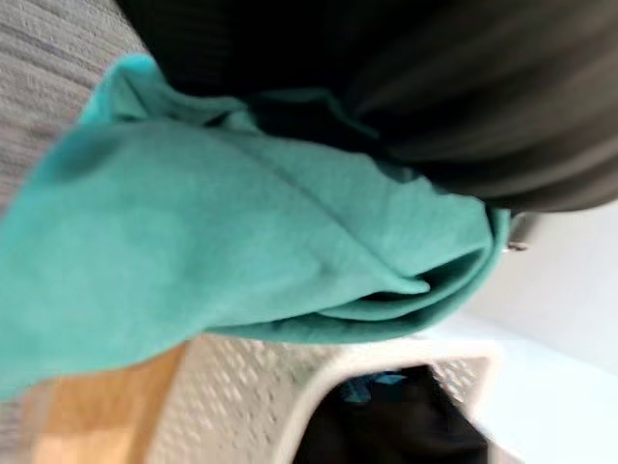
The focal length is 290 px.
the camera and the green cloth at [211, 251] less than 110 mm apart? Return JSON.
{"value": true}
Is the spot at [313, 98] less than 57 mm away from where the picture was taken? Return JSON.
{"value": false}
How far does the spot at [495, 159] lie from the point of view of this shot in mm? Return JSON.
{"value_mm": 67}
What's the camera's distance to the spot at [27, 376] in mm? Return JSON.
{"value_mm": 85}
